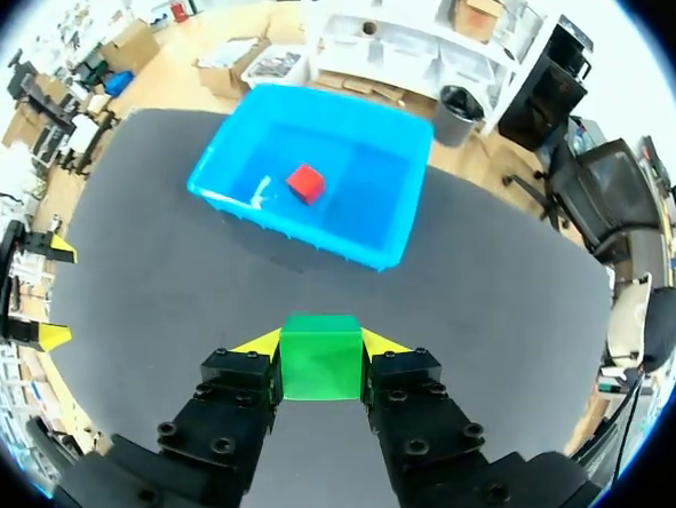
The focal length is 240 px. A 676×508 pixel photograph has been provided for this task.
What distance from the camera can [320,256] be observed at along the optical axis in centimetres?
26.4

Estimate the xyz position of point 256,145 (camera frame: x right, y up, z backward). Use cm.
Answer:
(-11.1, 14.8, -29.5)

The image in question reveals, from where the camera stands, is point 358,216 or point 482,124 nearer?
point 358,216

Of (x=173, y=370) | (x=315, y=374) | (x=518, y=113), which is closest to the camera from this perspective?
(x=315, y=374)

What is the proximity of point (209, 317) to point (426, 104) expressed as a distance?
1496 mm

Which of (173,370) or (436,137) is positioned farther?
(436,137)

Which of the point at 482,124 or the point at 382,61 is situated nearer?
the point at 382,61

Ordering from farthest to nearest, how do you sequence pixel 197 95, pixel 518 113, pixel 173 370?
pixel 197 95 > pixel 518 113 > pixel 173 370

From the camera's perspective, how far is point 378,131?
0.26m

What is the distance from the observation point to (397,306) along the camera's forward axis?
251mm

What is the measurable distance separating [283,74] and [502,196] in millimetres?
1393

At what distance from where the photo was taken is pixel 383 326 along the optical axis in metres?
0.25

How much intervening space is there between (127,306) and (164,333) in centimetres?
8.8

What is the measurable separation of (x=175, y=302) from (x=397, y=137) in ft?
1.13

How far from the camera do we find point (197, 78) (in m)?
1.26

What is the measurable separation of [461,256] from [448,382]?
14.9cm

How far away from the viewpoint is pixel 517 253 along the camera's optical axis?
0.847 ft

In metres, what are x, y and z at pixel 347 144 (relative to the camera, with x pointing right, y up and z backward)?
(0.012, 0.141, -0.291)

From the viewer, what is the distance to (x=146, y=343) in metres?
0.24

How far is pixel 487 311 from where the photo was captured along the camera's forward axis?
9.62 inches

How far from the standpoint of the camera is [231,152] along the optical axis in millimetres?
257

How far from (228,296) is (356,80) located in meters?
1.43

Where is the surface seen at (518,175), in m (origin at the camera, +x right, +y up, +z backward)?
(1.057, 0.442, -1.065)
